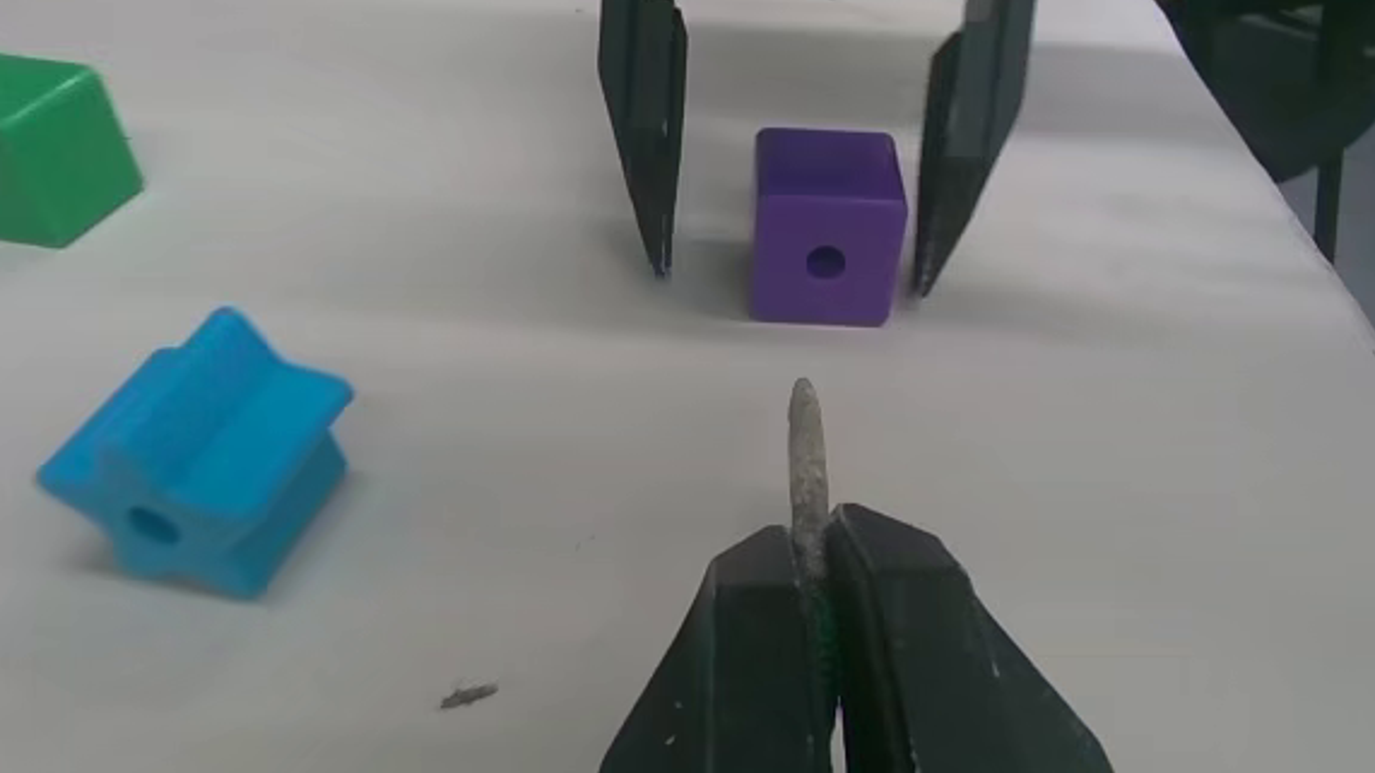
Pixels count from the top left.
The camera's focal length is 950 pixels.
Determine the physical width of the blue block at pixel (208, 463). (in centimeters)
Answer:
3.5 cm.
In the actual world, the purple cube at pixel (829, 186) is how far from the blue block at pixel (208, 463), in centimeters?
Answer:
11.2 cm.
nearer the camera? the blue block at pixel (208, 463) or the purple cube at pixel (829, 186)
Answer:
The blue block.
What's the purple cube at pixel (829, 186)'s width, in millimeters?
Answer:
27 mm.
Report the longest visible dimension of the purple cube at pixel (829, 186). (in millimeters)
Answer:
38 mm.
